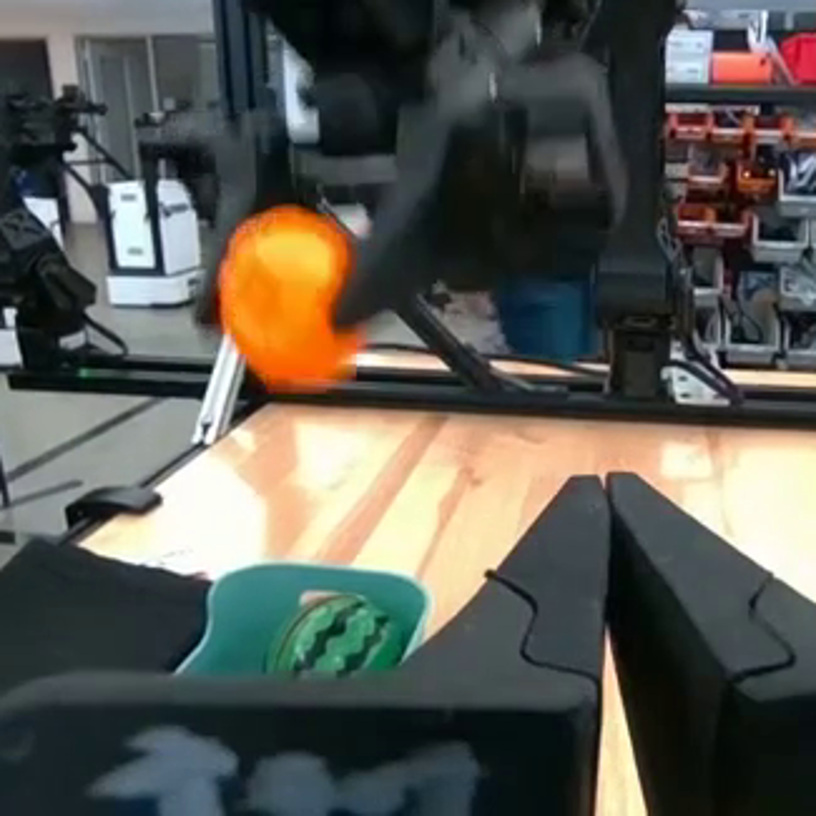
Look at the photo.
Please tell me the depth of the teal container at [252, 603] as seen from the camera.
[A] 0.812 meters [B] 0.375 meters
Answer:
B
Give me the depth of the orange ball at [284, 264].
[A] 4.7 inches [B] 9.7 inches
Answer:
B
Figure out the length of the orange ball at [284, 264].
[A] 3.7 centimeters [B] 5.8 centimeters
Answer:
B
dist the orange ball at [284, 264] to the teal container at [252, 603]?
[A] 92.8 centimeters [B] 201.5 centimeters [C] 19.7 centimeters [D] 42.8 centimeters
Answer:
C
